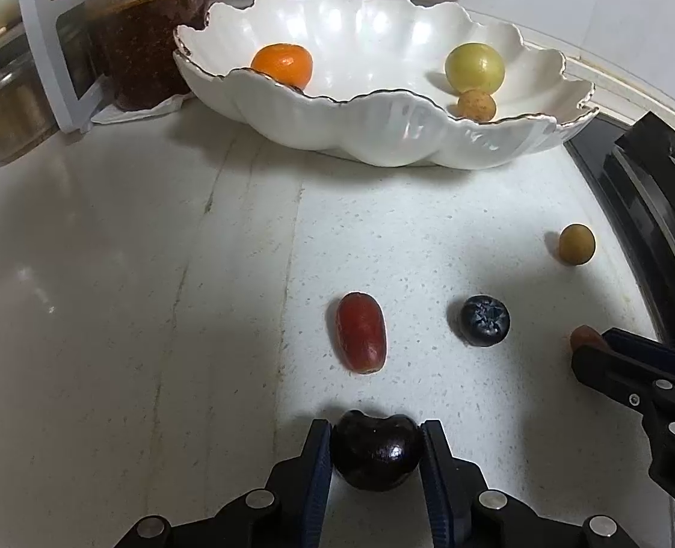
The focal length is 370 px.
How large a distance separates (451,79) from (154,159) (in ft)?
0.730

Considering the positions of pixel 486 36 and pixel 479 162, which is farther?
pixel 486 36

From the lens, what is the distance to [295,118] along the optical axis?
152 mm

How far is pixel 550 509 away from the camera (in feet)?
0.339

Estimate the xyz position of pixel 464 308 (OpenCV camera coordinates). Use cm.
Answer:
(5.1, 1.3, 14.3)

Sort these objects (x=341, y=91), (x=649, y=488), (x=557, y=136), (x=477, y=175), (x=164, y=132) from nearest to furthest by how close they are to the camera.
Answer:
1. (x=649, y=488)
2. (x=557, y=136)
3. (x=477, y=175)
4. (x=164, y=132)
5. (x=341, y=91)

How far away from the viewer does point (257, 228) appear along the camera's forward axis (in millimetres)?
179

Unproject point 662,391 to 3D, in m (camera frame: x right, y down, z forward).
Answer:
(0.108, 0.034, 0.083)

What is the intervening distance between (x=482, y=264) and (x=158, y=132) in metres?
0.236

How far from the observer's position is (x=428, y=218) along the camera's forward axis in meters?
0.188

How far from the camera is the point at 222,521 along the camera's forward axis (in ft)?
0.204

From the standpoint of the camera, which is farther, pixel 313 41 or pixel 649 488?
pixel 313 41

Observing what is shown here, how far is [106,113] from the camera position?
25.6cm

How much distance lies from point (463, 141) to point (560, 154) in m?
0.162

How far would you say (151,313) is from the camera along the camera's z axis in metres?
0.150

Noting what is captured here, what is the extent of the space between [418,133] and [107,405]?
0.557 feet

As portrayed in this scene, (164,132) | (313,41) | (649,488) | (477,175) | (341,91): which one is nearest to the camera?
(649,488)

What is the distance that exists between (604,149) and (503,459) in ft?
0.995

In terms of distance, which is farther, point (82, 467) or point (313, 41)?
point (313, 41)

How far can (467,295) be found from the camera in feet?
0.528

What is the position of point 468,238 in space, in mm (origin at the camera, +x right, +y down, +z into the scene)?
(67, -20, 182)

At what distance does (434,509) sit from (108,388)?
0.434ft

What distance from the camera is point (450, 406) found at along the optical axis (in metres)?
0.130
